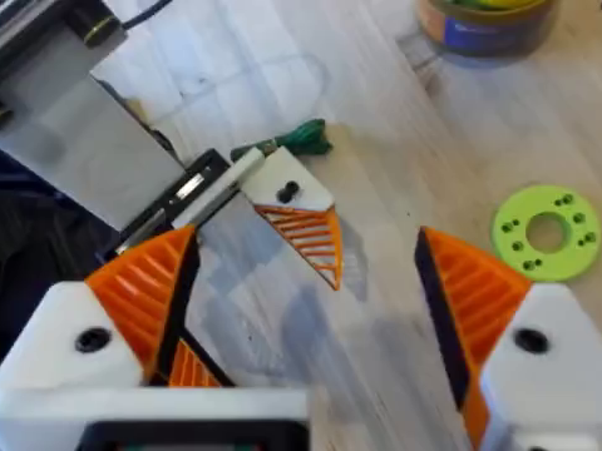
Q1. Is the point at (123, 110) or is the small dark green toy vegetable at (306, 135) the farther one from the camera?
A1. small dark green toy vegetable at (306, 135)

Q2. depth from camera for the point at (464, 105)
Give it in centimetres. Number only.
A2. 45.4

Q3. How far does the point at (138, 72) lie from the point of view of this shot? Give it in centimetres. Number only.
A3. 52.6

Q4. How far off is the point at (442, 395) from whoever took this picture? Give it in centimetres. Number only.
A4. 42.9

